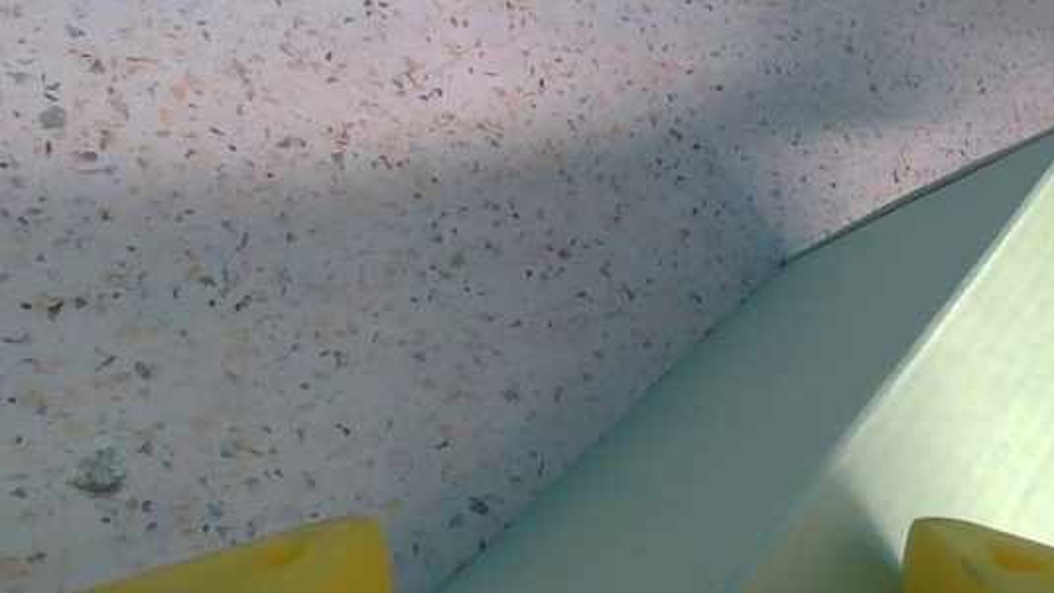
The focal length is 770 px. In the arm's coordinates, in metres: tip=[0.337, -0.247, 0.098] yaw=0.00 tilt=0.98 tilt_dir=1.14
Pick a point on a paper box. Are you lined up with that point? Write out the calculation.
Paper box: pixel (960, 357)
Where the gripper would land if lowered straight down: (428, 569)
Offset right in the image ≈ 0.051 m
Offset up in the image ≈ 0.030 m
Image right, in the arm's axes = (cos(yaw), sin(yaw)) = (cos(0.00), sin(0.00)) = (1.000, 0.000)
Image up, in the arm's axes = (-sin(yaw), cos(yaw)) = (0.000, 1.000)
Move = offset right × image right + offset up × image up = 0.051 × (1.000, 0.000) + 0.030 × (0.000, 1.000) = (0.051, 0.030) m
Goal = tip + move = (0.337, -0.247) + (0.051, 0.030) = (0.388, -0.217) m
Length of the move = √(0.051² + 0.030²) = 0.059 m
Lined up (within 0.02 m)? 0.059 ≥ 0.02, so no
